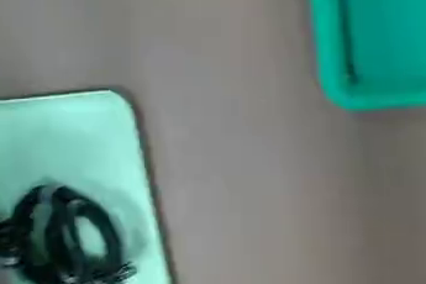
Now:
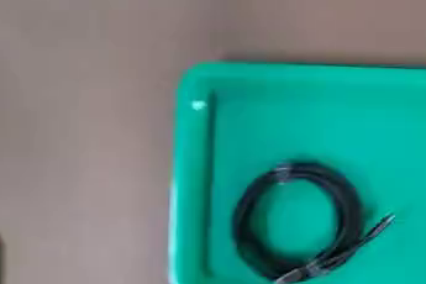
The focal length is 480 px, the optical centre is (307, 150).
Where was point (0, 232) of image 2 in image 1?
[133, 87]
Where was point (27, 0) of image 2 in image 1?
out of view
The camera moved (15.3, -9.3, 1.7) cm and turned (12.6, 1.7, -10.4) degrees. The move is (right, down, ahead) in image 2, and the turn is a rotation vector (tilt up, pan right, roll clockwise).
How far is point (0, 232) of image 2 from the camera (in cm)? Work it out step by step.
In image 1: (133, 87)
Lens distortion: small
With the camera's turn undone = (133, 87) rotated by (-12.6, -1.7, 10.4) degrees = (124, 161)
Parallax in x = 124 - 0 = 124 px
Pixels from centre = 124 - 307 = -183 px
Depth = (focal length * move right - pixels from centre * move ahead) / parallax = (480 * 15.3 - (-183) * 1.7) / 124 = (7344 - (-311.1)) / 124 = 7655.1 / 124 = 61.7 cm
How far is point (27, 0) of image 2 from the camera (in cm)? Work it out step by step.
In image 1: out of view, so can't triangulate
Depth ≈ 58.1 cm
